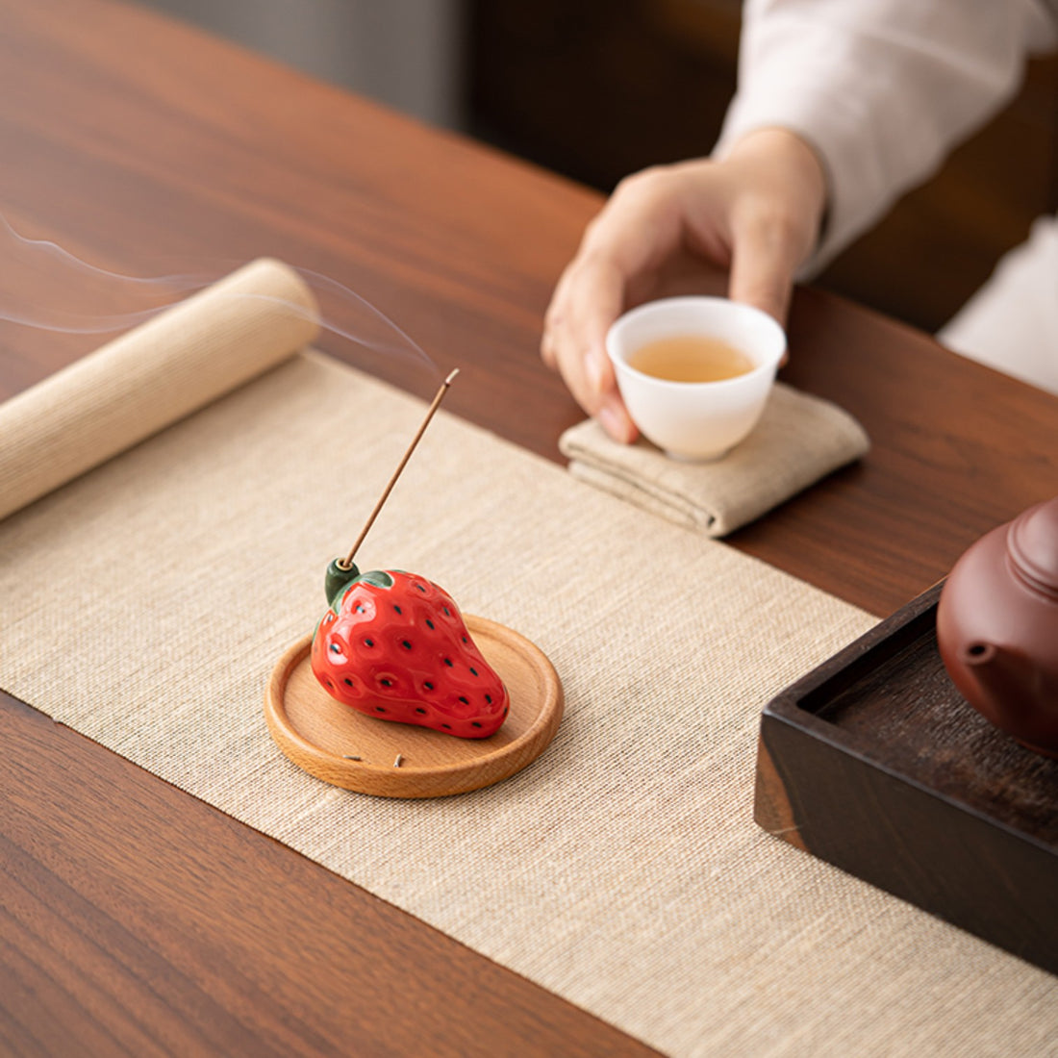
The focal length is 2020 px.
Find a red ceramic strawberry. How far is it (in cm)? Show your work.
Position in the image: (405, 654)
Endpoints: (327, 594), (500, 723)
Size in pixels = √((500 - 327)² + (723 - 594)²) = 216 px
Actual size ≈ 6.7 cm
Depth = focal length × actual size / size in pixels = 2020 × 6.7 / 216 = 62.7 cm
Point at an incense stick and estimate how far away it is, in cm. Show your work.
Position in the image: (398, 471)
Endpoints: (342, 568), (457, 367)
Size in pixels = √((457 - 342)² + (568 - 367)²) = 232 px
Actual size ≈ 7.4 cm
Depth = focal length × actual size / size in pixels = 2020 × 7.4 / 232 = 64.4 cm
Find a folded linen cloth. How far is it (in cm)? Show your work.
Position in the image: (732, 477)
Endpoints: (578, 477), (868, 443)
Size in pixels = √((868 - 578)² + (477 - 443)²) = 292 px
Actual size ≈ 11.1 cm
Depth = focal length × actual size / size in pixels = 2020 × 11.1 / 292 = 76.8 cm
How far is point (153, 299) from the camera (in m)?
0.864
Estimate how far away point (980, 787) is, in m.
0.583
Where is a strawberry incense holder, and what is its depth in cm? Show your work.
Position in the image: (411, 686)
Endpoints: (299, 642), (550, 740)
Size in pixels = √((550 - 299)² + (740 - 642)²) = 269 px
Actual size ≈ 8.4 cm
Depth = focal length × actual size / size in pixels = 2020 × 8.4 / 269 = 63.1 cm
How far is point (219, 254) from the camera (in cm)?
90.1
